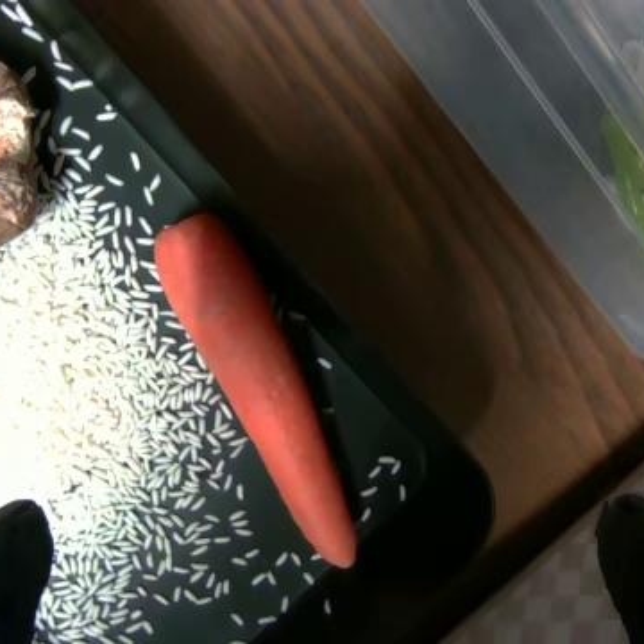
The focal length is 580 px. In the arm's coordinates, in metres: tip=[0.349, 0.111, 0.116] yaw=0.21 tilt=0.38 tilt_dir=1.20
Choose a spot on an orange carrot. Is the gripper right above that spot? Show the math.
Orange carrot: at (211, 287)
Spot straight below the gripper: (259, 382)
Gap right in the image ≈ -0.015 m
Gap up in the image ≈ 0.031 m
Image right, in the arm's axes = (cos(yaw), sin(yaw)) = (cos(0.21), sin(0.21)) = (0.978, 0.208)
Image up, in the arm's axes = (-sin(yaw), cos(yaw)) = (-0.208, 0.978)
Move = gap right × image right + gap up × image up = -0.015 × (0.978, 0.208) + 0.031 × (-0.208, 0.978) = (-0.021, 0.027) m
Target = tip + move = (0.349, 0.111) + (-0.021, 0.027) = (0.328, 0.138) m
Length of the move = √((-0.021)² + 0.027²) = 0.034 m
Lined up (within 0.02 m)? 0.034 ≥ 0.02, so no
